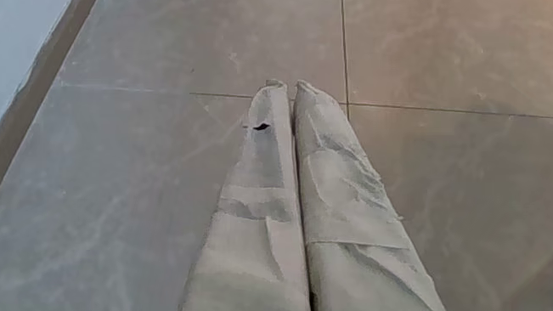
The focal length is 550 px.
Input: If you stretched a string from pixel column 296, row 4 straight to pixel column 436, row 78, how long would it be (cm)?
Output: 38.4 centimeters
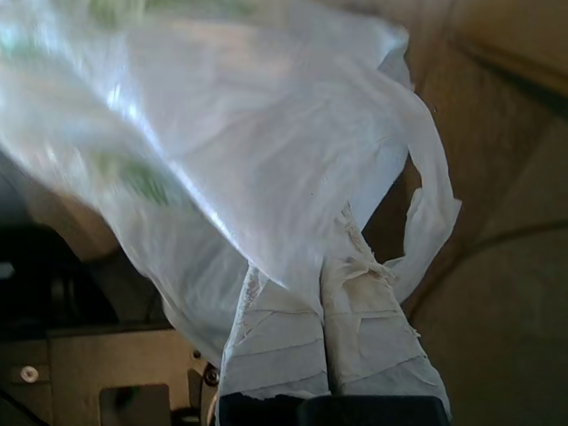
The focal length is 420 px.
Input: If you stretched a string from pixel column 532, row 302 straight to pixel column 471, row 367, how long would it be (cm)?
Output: 19.0 centimeters
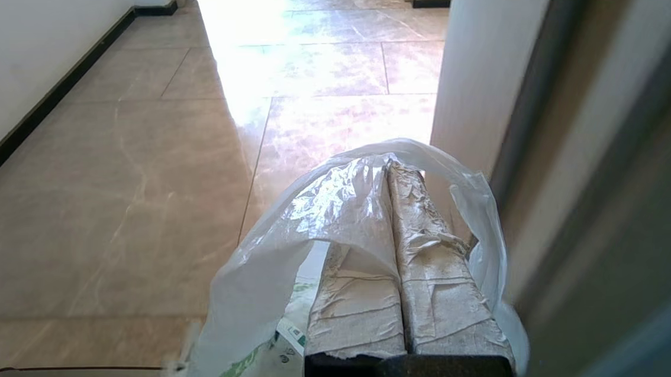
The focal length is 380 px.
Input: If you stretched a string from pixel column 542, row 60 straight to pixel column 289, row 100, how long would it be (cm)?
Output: 120.0 centimeters
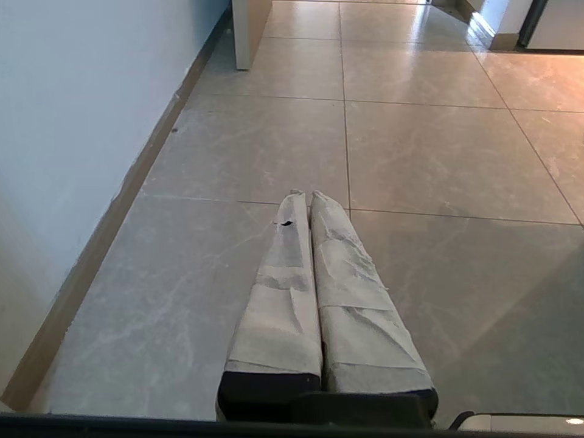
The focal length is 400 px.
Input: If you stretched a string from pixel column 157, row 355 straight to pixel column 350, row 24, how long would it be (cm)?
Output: 197.5 centimeters
